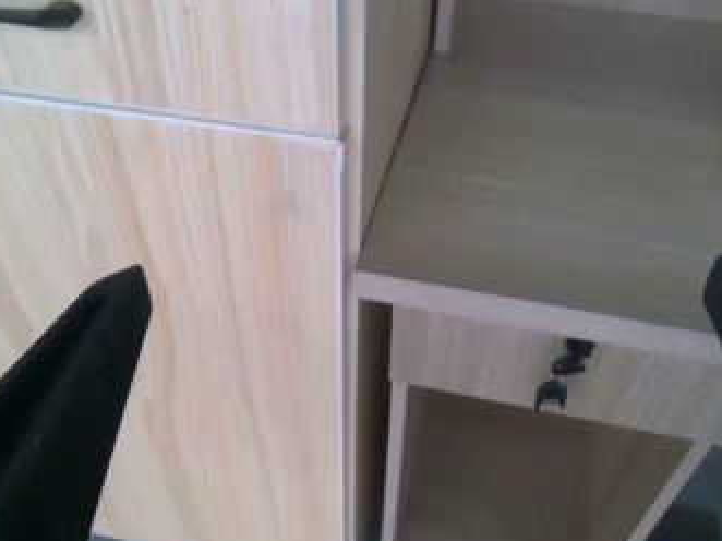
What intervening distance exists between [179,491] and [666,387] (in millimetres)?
561

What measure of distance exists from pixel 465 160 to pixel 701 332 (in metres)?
0.23

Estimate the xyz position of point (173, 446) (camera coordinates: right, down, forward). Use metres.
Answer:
(-0.201, 0.189, 0.755)

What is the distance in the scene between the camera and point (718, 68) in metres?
0.70

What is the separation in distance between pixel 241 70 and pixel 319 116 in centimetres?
5.2

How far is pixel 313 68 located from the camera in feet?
1.35

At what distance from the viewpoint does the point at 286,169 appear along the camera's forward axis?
1.520 ft

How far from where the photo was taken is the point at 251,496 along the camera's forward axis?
0.79m

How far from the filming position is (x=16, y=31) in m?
0.44

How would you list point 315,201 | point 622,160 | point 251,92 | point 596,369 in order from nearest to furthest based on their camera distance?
point 251,92 < point 315,201 < point 596,369 < point 622,160

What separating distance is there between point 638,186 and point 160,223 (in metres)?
0.38

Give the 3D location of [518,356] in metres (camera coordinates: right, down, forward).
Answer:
(0.119, 0.067, 0.547)

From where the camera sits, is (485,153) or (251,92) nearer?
(251,92)

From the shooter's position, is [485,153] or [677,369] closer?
[677,369]

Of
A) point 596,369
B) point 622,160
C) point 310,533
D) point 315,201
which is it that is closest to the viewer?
point 315,201

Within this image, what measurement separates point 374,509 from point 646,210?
55.3 centimetres

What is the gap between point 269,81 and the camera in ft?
1.39

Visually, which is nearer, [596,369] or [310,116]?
[310,116]

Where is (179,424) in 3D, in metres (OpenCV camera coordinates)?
(-0.185, 0.158, 0.718)

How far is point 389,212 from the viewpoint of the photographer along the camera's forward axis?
0.56 metres

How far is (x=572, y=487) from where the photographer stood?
977 mm

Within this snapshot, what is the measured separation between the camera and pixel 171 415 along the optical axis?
0.71 meters

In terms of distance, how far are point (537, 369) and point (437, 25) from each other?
0.35 metres
